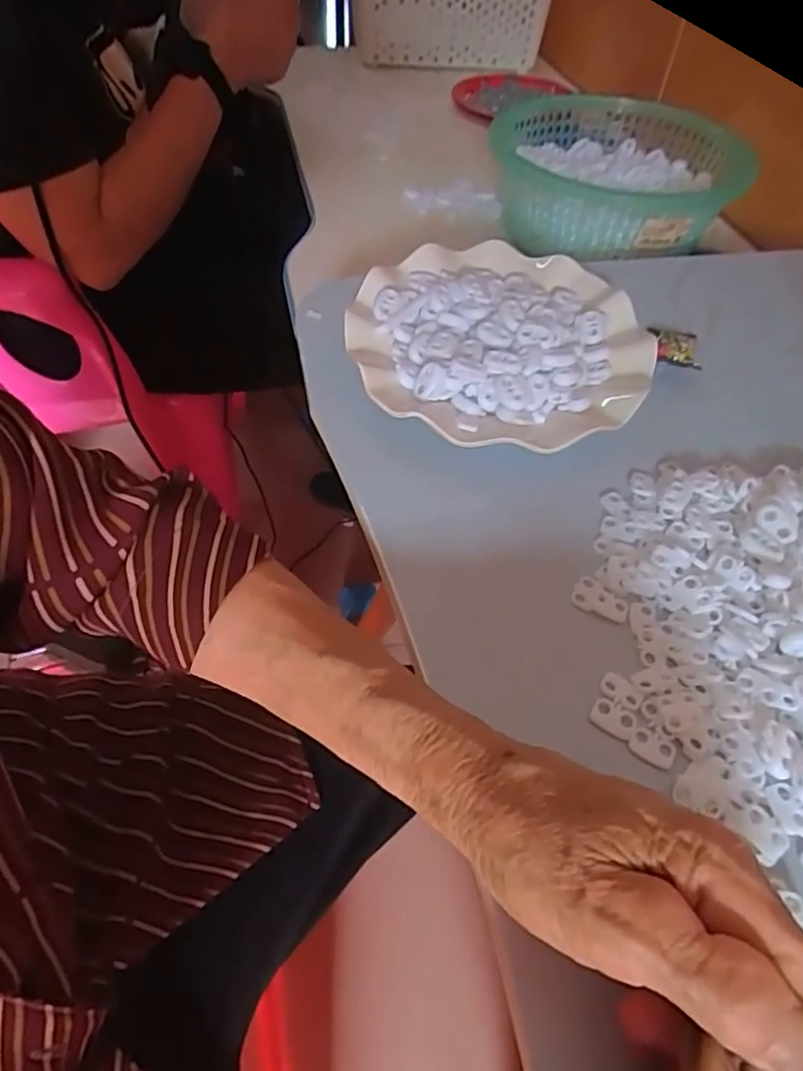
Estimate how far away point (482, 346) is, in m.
0.359
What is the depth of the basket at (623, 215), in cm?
56.0
